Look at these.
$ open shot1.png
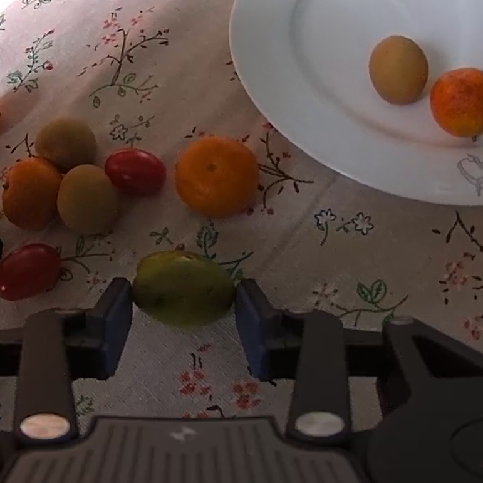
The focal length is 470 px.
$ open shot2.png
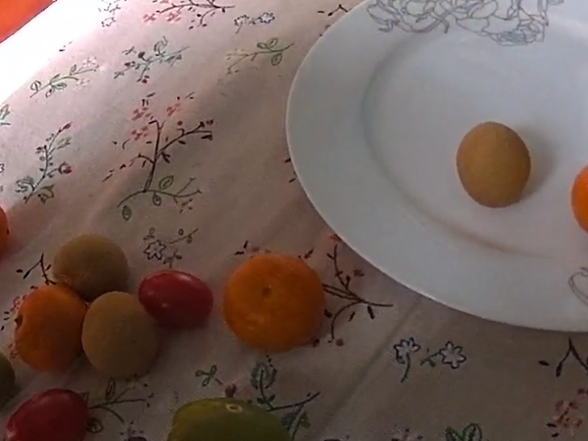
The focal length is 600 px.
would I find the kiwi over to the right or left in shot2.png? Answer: left
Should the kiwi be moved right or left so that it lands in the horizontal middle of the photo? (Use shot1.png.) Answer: right
